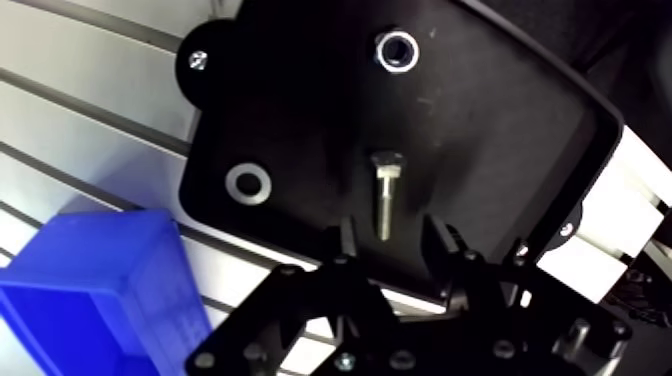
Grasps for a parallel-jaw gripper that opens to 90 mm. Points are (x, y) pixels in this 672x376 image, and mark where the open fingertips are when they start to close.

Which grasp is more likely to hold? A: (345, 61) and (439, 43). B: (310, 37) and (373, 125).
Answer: A

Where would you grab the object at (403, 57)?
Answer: [[364, 83], [421, 15]]

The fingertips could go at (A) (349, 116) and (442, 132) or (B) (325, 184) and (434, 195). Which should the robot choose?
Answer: B

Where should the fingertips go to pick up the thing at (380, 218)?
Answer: [[350, 195], [412, 192]]

